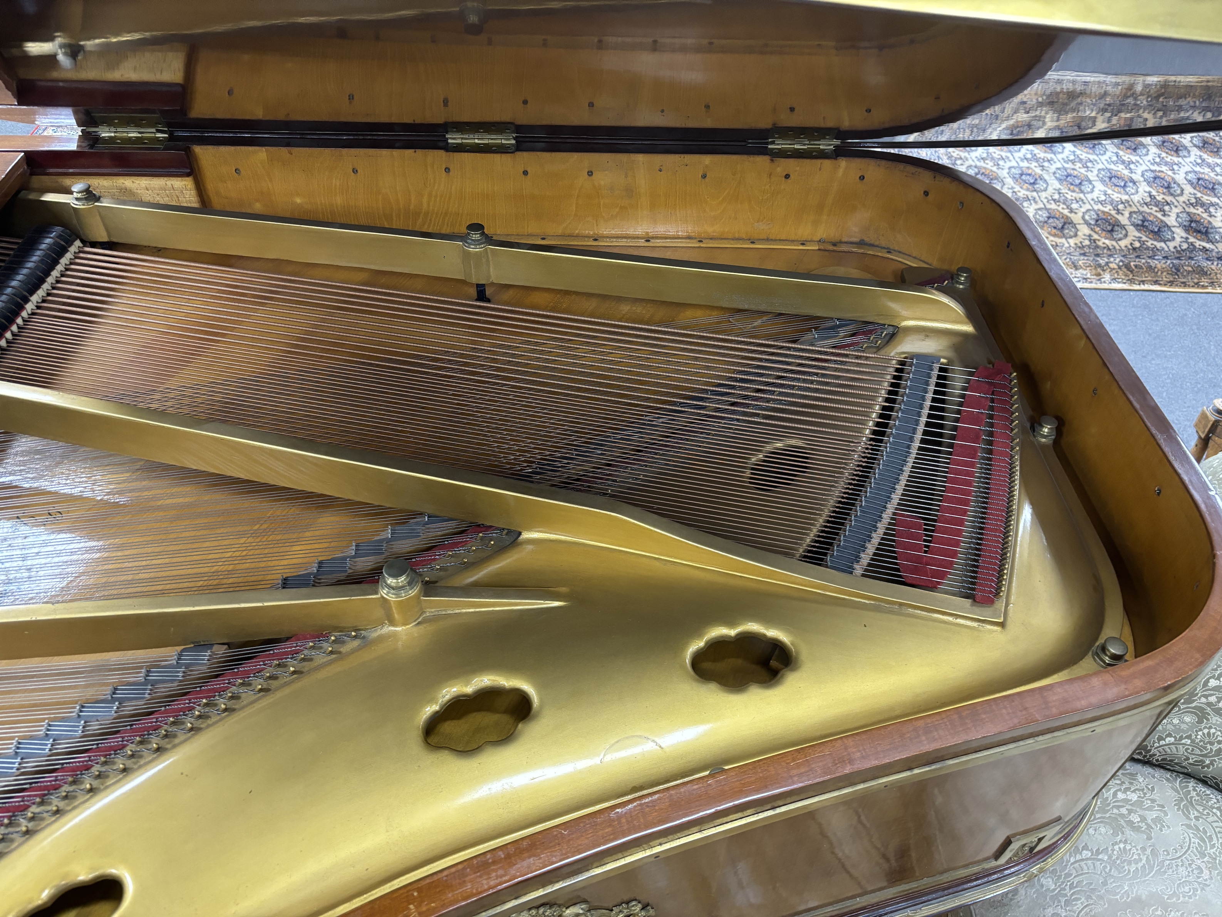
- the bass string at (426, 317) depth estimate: 4.7 ft
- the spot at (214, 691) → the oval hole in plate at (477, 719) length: 0.8 ft
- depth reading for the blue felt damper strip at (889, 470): 4.2 ft
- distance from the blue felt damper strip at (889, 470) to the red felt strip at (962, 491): 0.3 ft
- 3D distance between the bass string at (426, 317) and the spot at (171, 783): 2.1 ft
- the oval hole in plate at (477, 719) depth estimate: 3.8 ft
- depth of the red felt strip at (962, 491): 4.2 ft
